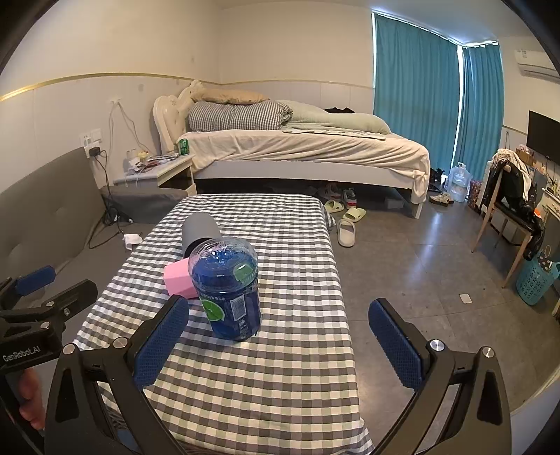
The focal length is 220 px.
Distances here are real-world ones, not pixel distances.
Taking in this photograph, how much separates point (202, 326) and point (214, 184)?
1844mm

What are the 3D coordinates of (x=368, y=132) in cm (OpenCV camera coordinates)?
(84.9, -97.4, 175.7)

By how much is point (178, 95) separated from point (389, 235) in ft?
7.18

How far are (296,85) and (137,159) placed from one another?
2.29 m

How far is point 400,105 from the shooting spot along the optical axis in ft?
7.58

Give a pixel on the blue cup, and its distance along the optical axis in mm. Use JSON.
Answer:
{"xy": [228, 288], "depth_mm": 193}

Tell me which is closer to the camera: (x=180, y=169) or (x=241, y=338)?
(x=241, y=338)

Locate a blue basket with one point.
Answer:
(535, 280)

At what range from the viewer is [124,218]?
88.9 cm

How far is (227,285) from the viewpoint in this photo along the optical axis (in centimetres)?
19.2

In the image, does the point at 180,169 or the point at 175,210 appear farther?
the point at 180,169

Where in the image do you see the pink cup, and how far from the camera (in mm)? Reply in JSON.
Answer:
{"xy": [176, 278], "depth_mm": 262}

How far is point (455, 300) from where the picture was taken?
82.6cm

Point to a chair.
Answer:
[505, 210]

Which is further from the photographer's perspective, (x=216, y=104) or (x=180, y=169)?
(x=216, y=104)

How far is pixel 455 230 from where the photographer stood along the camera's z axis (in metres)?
1.41

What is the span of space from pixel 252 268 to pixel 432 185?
10.177 feet

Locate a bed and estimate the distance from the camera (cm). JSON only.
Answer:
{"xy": [298, 150], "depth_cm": 142.7}

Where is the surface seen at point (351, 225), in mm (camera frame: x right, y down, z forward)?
(481, -65, 1381)

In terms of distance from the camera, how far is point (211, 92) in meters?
1.65

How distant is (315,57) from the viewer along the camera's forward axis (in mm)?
2139

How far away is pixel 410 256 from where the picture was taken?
1.16 meters
